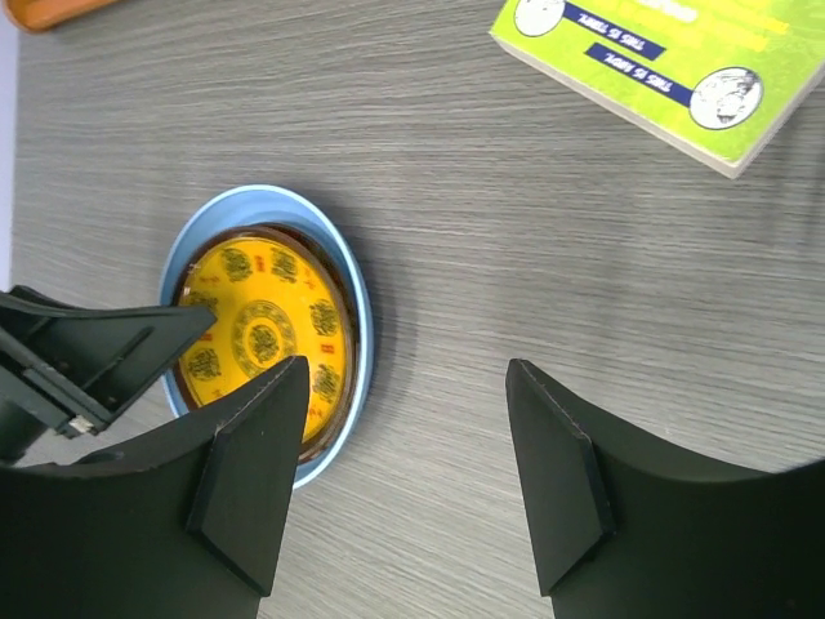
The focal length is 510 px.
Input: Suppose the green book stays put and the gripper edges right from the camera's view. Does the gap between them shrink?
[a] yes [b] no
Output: a
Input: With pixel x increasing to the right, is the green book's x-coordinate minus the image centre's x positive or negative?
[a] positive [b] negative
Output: a
